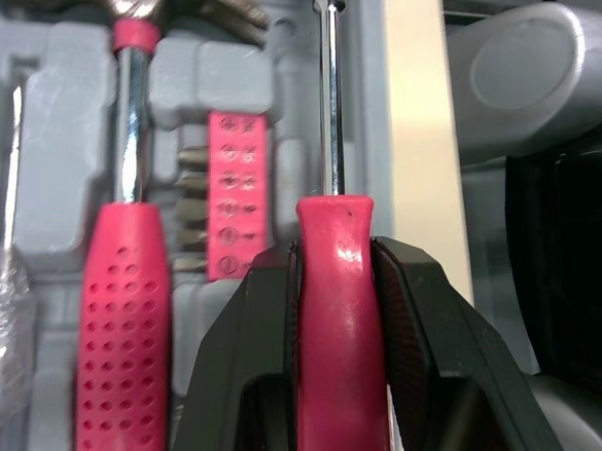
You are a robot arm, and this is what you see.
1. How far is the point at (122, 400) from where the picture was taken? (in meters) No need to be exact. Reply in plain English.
Relative to the camera, the point at (122, 400) sits at a depth of 0.11 m.
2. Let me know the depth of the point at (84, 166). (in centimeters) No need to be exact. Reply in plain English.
The point at (84, 166) appears at a camera distance of 11 cm.
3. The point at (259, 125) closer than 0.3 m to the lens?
Yes.
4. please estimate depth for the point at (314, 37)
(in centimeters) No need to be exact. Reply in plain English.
The distance from the camera to the point at (314, 37) is 13 cm.
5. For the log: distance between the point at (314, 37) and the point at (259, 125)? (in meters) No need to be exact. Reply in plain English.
Measured point to point, the point at (314, 37) and the point at (259, 125) are 0.04 m apart.
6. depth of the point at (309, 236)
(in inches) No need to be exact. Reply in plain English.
The camera is separated from the point at (309, 236) by 4 in.
